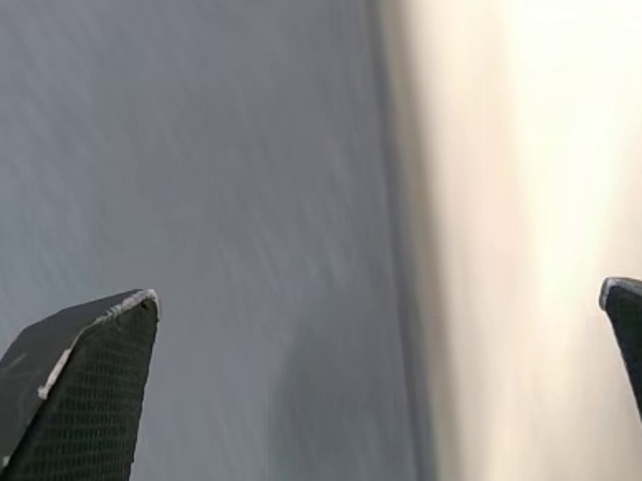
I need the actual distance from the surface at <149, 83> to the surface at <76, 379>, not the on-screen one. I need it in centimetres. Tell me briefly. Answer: The real-world distance between the surface at <149, 83> and the surface at <76, 379> is approximately 12.9 cm.
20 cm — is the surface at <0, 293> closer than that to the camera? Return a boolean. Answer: True
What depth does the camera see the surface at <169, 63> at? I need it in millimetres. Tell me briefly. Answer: The surface at <169, 63> appears at a camera distance of 184 mm.
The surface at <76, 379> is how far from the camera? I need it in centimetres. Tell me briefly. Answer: The estimated depth of the surface at <76, 379> from the camera is 7.0 cm.
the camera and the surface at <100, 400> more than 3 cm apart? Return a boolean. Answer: True
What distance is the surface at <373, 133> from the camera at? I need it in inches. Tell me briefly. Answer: From the viewpoint of this photo, the surface at <373, 133> is 7.1 in away.
